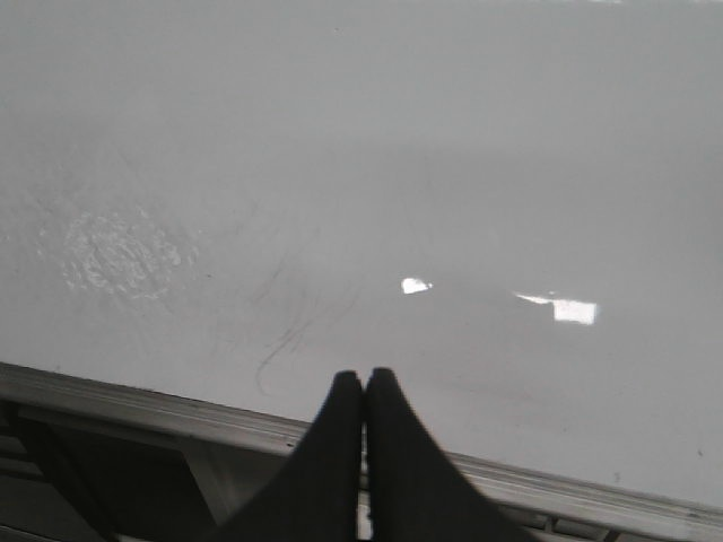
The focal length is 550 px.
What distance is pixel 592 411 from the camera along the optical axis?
26.1 cm

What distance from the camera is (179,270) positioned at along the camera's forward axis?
0.989ft

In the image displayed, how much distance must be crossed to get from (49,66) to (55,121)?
3.1 cm

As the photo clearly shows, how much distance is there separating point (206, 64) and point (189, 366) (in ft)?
0.529

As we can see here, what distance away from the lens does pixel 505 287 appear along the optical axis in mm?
267

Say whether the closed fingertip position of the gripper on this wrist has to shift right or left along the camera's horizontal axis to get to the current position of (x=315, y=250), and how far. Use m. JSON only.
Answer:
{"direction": "left", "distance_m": 0.027}

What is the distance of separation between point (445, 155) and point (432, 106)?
0.025 metres

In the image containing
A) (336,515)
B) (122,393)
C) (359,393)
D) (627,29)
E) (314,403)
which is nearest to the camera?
(336,515)

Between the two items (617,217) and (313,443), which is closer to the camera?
(313,443)

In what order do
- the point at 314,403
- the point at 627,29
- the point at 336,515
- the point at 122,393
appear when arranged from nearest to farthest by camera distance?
the point at 336,515 < the point at 627,29 < the point at 314,403 < the point at 122,393

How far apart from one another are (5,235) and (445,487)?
334 millimetres

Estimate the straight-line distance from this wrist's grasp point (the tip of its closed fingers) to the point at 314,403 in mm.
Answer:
179

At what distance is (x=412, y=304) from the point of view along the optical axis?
27.6cm

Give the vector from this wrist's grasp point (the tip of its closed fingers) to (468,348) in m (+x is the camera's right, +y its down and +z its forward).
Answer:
(0.049, 0.012, 0.154)

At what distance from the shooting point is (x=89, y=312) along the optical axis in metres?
0.312

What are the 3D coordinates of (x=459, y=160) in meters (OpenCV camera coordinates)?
(0.045, -0.048, 0.269)

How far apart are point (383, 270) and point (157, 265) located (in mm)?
125

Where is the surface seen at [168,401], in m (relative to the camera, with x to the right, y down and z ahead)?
(-0.108, 0.078, 0.304)

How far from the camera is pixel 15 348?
0.322 m

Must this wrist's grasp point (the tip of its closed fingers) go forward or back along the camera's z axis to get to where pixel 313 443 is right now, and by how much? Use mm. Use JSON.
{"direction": "back", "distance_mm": 34}

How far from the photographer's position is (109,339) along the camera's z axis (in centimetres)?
31.1

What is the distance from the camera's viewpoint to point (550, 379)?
10.41 inches

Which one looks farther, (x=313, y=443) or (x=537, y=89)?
(x=537, y=89)

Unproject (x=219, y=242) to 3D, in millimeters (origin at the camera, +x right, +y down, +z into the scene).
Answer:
(-78, -9, 296)

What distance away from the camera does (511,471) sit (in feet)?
0.885

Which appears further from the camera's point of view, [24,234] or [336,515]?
[24,234]

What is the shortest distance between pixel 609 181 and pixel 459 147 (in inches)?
2.77
